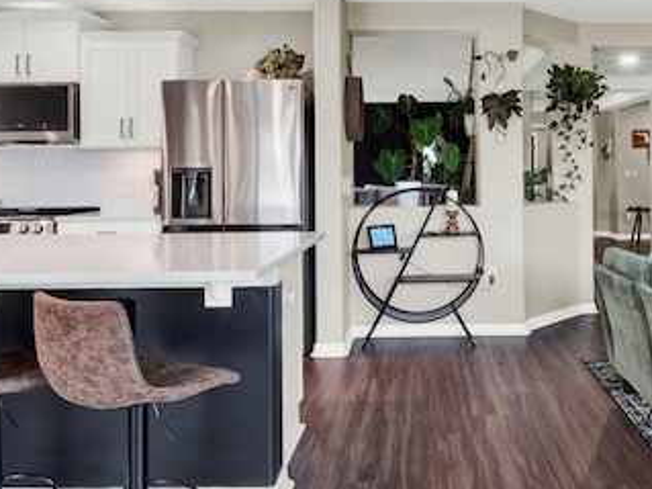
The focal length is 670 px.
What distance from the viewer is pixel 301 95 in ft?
15.4

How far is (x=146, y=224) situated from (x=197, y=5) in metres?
1.79

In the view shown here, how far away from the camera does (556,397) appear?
3758 millimetres

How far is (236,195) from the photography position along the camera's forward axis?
188 inches

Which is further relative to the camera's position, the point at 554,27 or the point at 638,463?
the point at 554,27

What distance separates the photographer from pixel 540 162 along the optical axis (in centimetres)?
975

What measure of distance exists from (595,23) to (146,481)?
16.7ft

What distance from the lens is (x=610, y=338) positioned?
370 centimetres

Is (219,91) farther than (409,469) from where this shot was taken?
Yes

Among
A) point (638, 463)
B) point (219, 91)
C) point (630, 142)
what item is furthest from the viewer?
point (630, 142)

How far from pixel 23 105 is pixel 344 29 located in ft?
8.36

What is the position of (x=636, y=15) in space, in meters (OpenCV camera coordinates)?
(2.64, -1.94, 5.18)

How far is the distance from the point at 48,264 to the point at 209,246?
0.63 meters

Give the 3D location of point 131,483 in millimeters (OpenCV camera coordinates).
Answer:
(-614, 766, 2414)

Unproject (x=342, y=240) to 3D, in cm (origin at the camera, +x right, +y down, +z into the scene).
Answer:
(13, -4, 484)

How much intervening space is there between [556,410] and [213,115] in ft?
9.73

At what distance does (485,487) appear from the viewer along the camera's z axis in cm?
279

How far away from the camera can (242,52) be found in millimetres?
5522

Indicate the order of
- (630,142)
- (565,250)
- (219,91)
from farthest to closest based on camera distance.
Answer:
(630,142) → (565,250) → (219,91)

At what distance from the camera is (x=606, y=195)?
39.8 feet

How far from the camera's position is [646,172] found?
11010 millimetres

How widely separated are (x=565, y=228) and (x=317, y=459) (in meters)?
3.36
